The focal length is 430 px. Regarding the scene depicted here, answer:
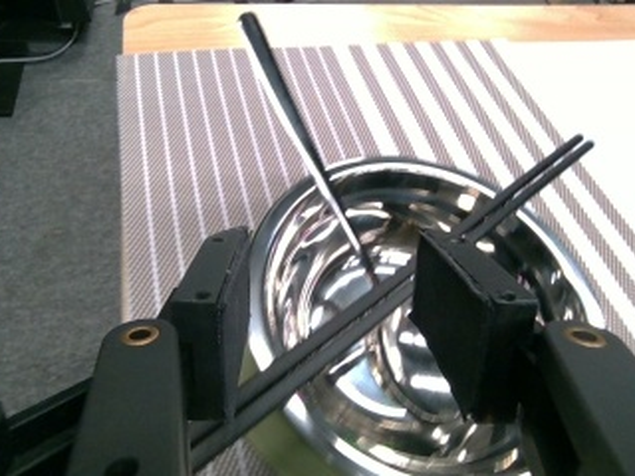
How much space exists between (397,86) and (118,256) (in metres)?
0.811

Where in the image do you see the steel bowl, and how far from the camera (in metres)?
[429,417], 0.175 metres

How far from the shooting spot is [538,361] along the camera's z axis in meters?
0.071

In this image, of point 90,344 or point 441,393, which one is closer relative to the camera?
point 441,393

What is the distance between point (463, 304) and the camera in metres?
0.082

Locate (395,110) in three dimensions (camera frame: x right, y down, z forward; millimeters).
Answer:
(53, -87, 296)

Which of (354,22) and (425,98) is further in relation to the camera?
(354,22)

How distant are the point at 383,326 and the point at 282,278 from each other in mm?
49

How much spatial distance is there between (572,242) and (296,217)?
176 millimetres

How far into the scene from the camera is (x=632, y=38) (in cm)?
40.1

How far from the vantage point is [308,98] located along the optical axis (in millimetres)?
289

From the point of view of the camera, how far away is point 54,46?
1.253 m

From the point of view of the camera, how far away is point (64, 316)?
844 millimetres

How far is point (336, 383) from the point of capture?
0.183 metres

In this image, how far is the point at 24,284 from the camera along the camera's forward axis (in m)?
0.867

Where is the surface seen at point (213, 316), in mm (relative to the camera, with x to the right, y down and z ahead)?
(-17, 13, 71)

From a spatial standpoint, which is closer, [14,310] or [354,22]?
[354,22]
